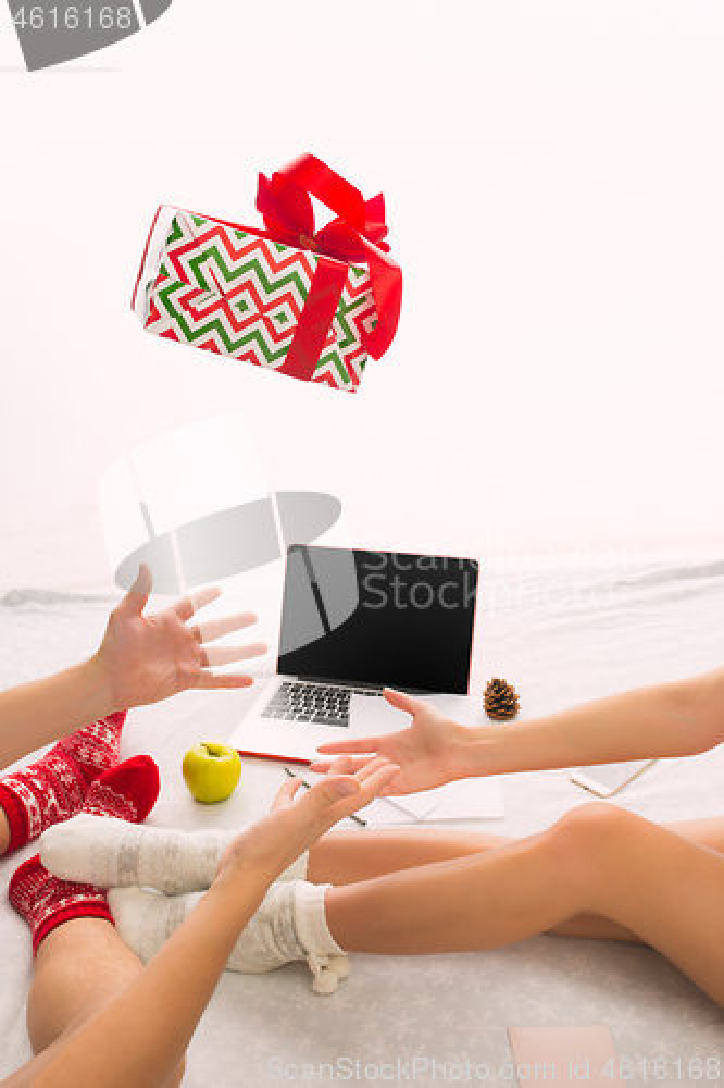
Between the red ribbon bow at column 335, row 233 and the laptop at column 359, row 643, the greater distance from the camera belongs to the laptop.
For the laptop keyboard at column 314, row 703 versus the red christmas sock at column 83, row 897, closer to the camera is the red christmas sock.
The depth at the white knitted sock at column 138, row 856 is 5 ft.
As the crow flies, the laptop keyboard at column 314, row 703 to the red christmas sock at column 83, row 897 is 2 ft.
The spot at pixel column 548, row 334 sits 8 ft from the camera.
Judging by eye, the spot at pixel column 703, row 573 is 8 ft from the camera.
The range from the camera to the spot at pixel column 98, row 207 is 7 ft.
